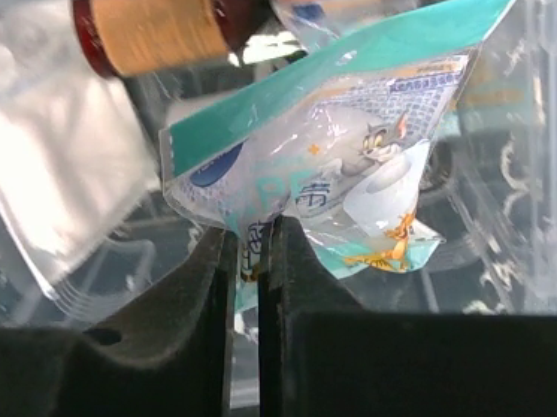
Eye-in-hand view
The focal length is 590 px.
How far off is point (26, 115) from point (347, 65), in metres? Just the number.
Answer: 0.170
What's the camera's distance to point (394, 201), in metres? Just the number.
Answer: 0.139
Let me know the depth of point (347, 65). (in metres) Just the number.
Answer: 0.128
Pick the nearer of point (221, 272) and point (26, 115).
Answer: point (221, 272)
point (58, 236) further than 0.56 m from cam
(yes/no)
Answer: No.
Quick one: point (324, 175) nearer the lens than point (381, 341)? (yes/no)
Answer: No.
